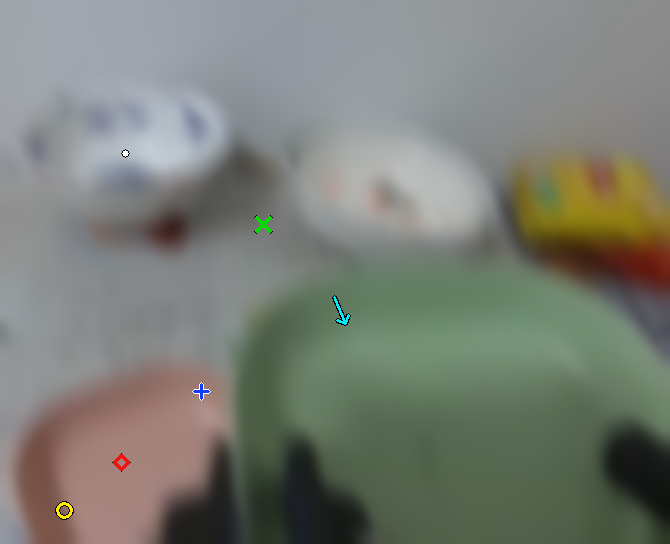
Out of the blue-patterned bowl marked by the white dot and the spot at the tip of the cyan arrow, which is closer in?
The spot at the tip of the cyan arrow

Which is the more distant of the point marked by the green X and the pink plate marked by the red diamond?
The point marked by the green X

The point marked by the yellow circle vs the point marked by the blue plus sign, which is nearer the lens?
The point marked by the yellow circle

